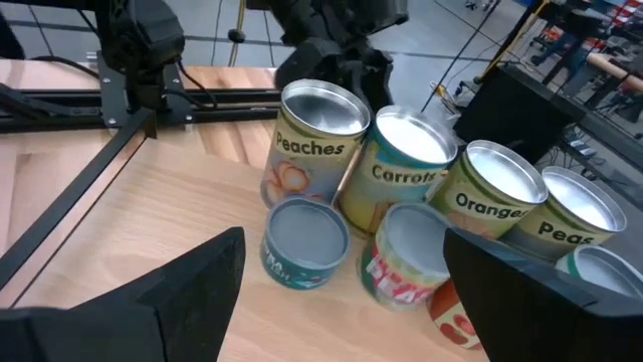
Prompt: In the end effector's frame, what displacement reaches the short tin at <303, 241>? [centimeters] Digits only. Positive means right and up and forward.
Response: -2.1, -6.6, 10.8

